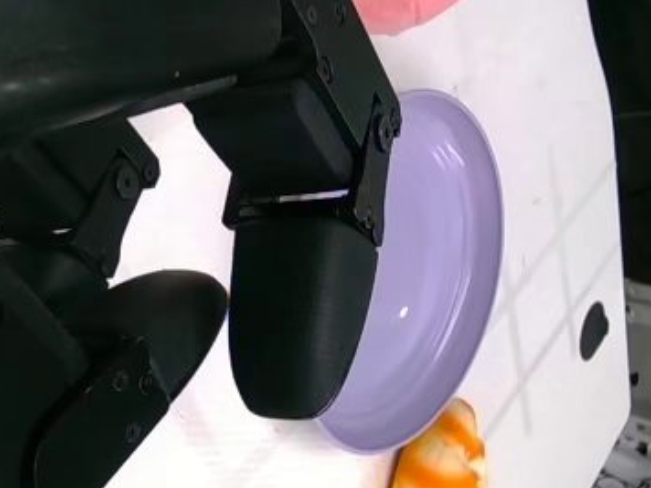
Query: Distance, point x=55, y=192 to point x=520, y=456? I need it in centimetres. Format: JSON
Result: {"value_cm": 60}
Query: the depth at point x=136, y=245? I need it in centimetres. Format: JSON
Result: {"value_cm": 29}
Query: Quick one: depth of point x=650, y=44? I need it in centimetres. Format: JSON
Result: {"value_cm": 86}
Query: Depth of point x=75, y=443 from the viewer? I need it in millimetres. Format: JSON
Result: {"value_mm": 92}
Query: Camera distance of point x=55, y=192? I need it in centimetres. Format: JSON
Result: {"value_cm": 11}
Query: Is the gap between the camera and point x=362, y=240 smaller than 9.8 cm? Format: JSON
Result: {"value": false}
